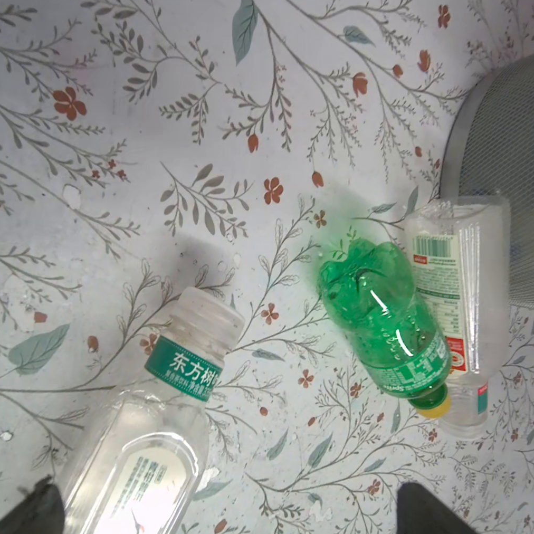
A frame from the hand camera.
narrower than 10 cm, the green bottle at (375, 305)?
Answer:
Yes.
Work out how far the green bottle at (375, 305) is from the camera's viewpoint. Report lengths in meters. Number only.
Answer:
0.225
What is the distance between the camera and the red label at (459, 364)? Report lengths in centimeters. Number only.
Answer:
28.6
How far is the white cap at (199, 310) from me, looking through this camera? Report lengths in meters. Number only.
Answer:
0.185
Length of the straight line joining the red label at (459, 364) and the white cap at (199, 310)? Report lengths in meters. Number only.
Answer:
0.230
